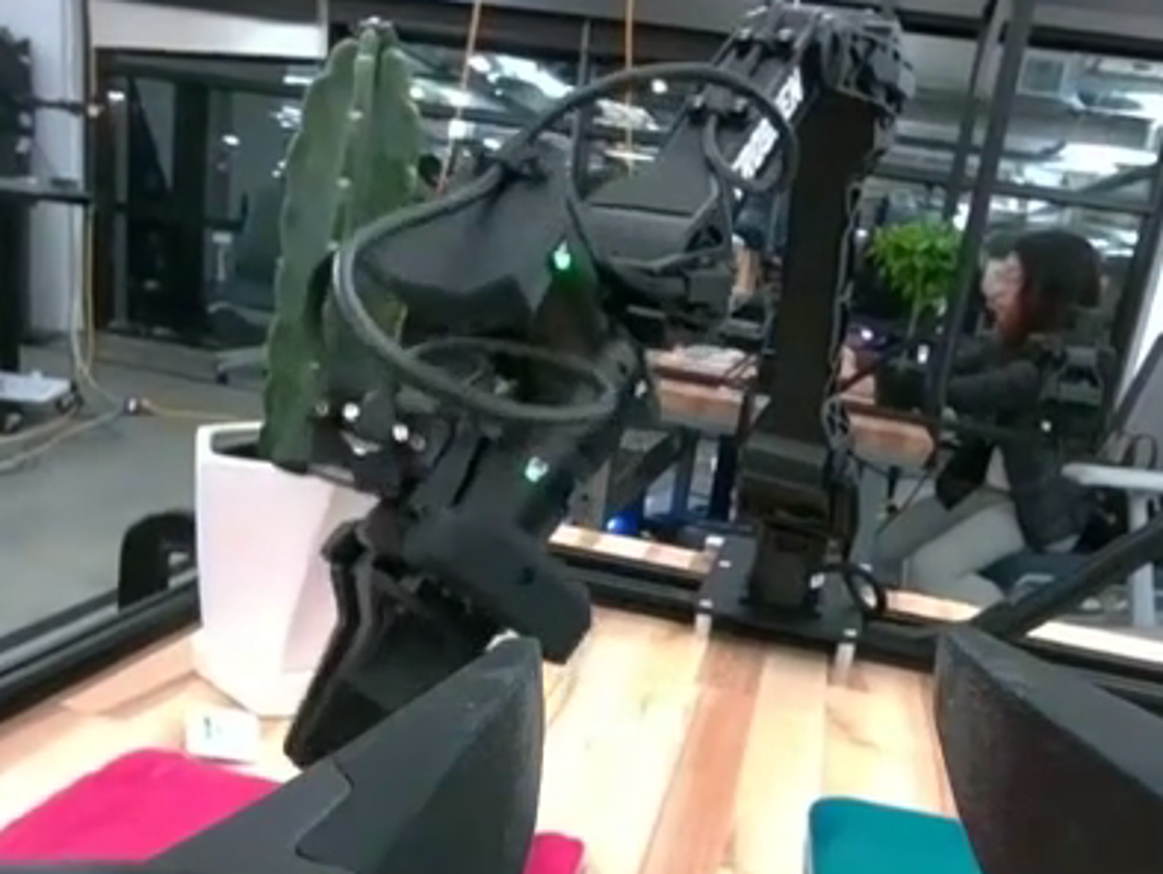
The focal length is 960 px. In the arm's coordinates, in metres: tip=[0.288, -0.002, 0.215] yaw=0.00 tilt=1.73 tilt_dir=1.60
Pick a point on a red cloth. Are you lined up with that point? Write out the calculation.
Red cloth: at (137, 807)
Spot straight below the gripper: below the image
Offset right in the image ≈ -0.203 m
Offset up in the image ≈ 0.285 m
Image right, in the arm's axes = (cos(yaw), sin(yaw)) = (cos(0.00), sin(0.00)) = (1.000, 0.000)
Image up, in the arm's axes = (-sin(yaw), cos(yaw)) = (0.000, 1.000)
Move = offset right · image right + offset up · image up = -0.203 · (1.000, 0.000) + 0.285 · (0.000, 1.000) = (-0.203, 0.285) m
Target = tip + move = (0.288, -0.002) + (-0.203, 0.285) = (0.085, 0.283) m
Length of the move = √((-0.203)² + 0.285²) = 0.350 m
Lined up (within 0.02 m)? 0.350 ≥ 0.02, so no
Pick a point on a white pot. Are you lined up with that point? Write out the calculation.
White pot: at (273, 512)
Spot straight below the gripper: below the image
Offset right in the image ≈ -0.190 m
Offset up in the image ≈ 0.376 m
Image right, in the arm's axes = (cos(yaw), sin(yaw)) = (cos(0.00), sin(0.00)) = (1.000, 0.000)
Image up, in the arm's axes = (-sin(yaw), cos(yaw)) = (0.000, 1.000)
Move = offset right · image right + offset up · image up = -0.190 · (1.000, 0.000) + 0.376 · (0.000, 1.000) = (-0.190, 0.376) m
Target = tip + move = (0.288, -0.002) + (-0.190, 0.376) = (0.098, 0.374) m
Length of the move = √((-0.190)² + 0.376²) = 0.421 m
Lined up (within 0.02 m)? 0.421 ≥ 0.02, so no
